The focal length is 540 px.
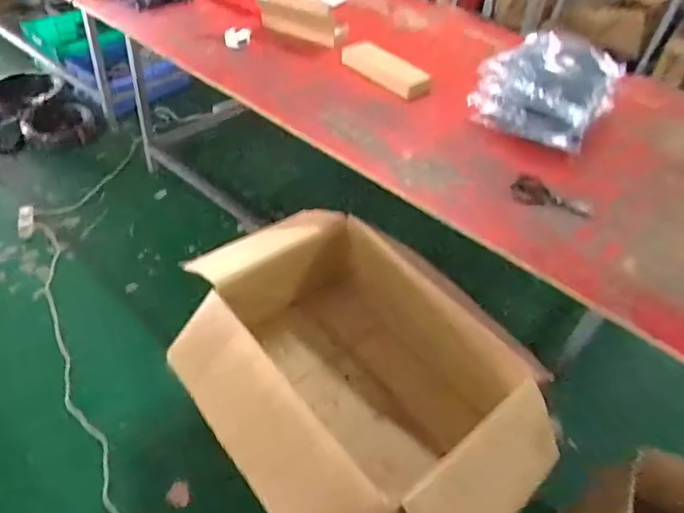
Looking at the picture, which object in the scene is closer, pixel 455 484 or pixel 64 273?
pixel 455 484

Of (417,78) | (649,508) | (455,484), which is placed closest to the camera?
(455,484)

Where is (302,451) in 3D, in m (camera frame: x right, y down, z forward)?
(-0.082, 0.403, 1.109)

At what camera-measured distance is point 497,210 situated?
147.0 cm

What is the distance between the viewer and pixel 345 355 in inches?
59.54

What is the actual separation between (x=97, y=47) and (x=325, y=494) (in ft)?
7.80

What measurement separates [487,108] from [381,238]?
1.918ft

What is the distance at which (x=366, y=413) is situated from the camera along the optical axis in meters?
1.48

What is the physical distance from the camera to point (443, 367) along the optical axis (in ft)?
4.83

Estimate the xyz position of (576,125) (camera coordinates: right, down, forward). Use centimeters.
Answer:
(68.1, -38.2, 163.0)

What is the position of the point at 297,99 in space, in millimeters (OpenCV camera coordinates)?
(-174, -608, 2075)

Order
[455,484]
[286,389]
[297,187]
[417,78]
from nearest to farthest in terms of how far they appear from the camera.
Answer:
1. [455,484]
2. [286,389]
3. [417,78]
4. [297,187]

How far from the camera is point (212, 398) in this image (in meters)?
1.25

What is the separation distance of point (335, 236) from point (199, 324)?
0.50 meters

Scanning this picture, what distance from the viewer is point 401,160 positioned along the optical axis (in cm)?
152.9

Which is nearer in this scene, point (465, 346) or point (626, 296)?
point (626, 296)

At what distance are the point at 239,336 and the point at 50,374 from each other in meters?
0.88

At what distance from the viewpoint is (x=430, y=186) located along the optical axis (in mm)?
1620

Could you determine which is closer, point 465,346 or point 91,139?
point 465,346

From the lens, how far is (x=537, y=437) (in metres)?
1.29

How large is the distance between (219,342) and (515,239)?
2.616 ft

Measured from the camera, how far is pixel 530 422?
1.28m

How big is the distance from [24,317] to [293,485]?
130.3cm
